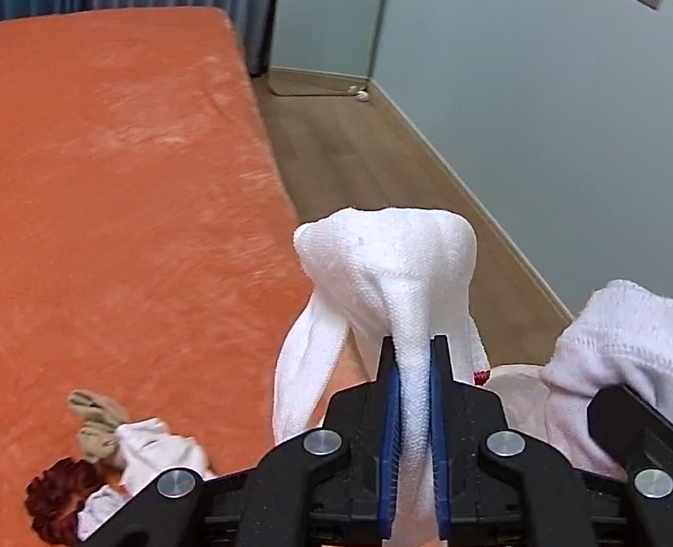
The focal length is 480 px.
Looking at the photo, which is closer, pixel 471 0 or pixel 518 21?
pixel 518 21

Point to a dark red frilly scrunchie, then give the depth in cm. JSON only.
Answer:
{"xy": [59, 496], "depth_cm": 33.3}

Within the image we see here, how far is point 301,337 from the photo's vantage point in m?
0.147

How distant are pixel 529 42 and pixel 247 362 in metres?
1.203

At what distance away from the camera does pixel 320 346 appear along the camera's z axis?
0.138 m

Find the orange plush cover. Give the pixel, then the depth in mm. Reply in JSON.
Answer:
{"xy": [25, 203], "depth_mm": 591}

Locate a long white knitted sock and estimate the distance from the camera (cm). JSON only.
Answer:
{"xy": [390, 281], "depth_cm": 12.2}

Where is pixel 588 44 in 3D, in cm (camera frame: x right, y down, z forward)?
(62.5, -57.5, 98.3)

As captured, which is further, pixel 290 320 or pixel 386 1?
pixel 386 1

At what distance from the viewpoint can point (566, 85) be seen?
1.086m

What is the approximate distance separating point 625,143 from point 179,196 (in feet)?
3.182

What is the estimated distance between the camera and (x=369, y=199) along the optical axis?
1.568 metres

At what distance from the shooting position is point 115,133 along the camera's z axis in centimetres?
74.5

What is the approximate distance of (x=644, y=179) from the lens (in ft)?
3.011

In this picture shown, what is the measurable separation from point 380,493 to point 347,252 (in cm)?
6.9

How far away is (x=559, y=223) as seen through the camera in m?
1.203

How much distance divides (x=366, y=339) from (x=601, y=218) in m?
1.150

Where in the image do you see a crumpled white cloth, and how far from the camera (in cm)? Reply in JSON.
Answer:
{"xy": [157, 447], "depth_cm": 35.8}

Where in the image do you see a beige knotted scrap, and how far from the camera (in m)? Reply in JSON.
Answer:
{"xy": [96, 420], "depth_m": 0.376}

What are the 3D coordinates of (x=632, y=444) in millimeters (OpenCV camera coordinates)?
(79, 50, 108)

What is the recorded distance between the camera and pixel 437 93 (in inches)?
65.07

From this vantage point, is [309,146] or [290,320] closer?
[290,320]
